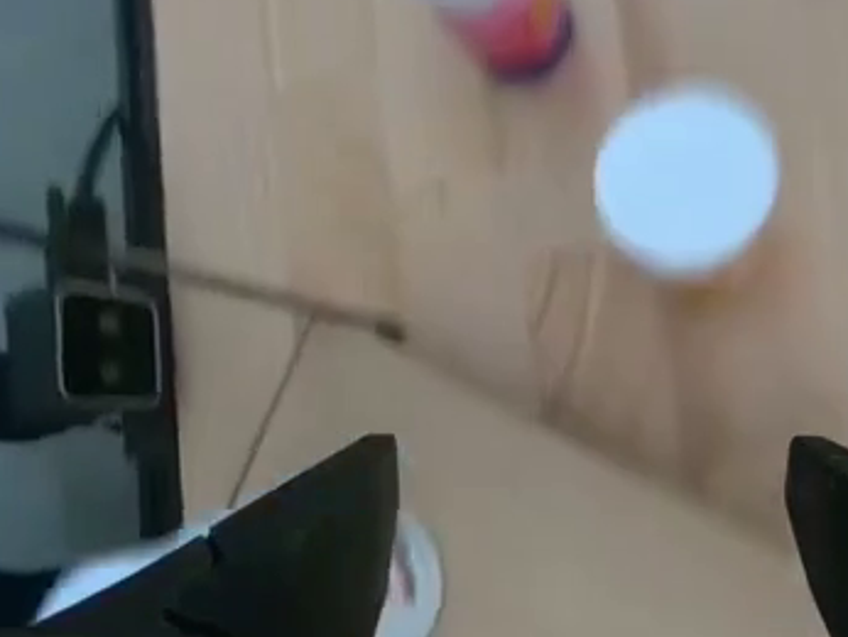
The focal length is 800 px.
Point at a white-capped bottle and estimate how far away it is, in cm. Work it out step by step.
Pixel: (682, 180)
Edges: (687, 84), (687, 278)
Size in the image = 278 - 84 = 194 px
Physical size ≈ 4.8 cm
Distance = focal length × physical size / size in the image = 800 × 4.8 / 194 = 19.8 cm
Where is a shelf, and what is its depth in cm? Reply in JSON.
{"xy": [633, 594], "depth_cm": 20.8}
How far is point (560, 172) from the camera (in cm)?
27.5
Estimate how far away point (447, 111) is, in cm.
29.1
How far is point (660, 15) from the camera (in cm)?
27.0
